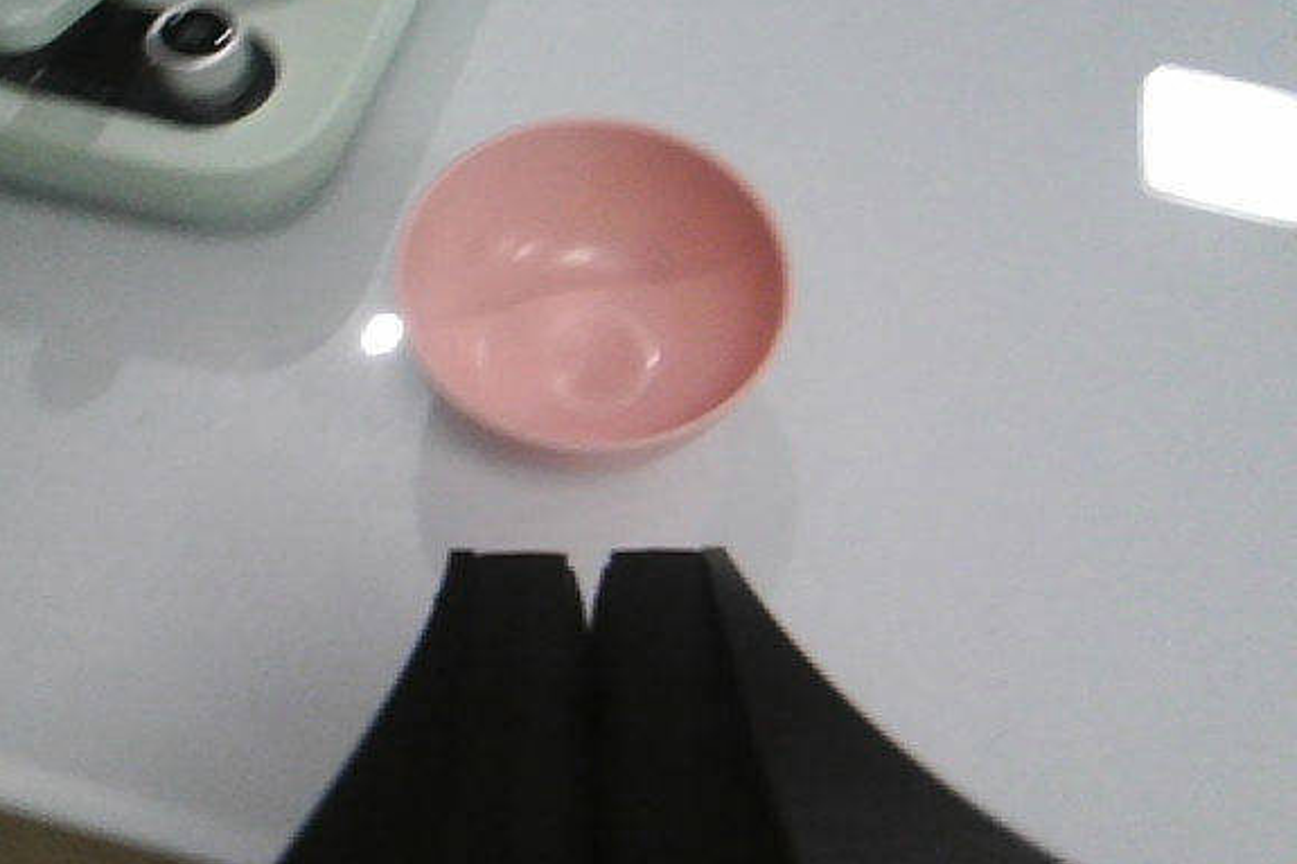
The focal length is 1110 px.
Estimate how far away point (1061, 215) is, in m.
0.48
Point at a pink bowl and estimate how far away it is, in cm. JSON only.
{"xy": [592, 269], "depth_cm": 42.6}
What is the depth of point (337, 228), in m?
0.45
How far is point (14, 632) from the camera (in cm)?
35.4
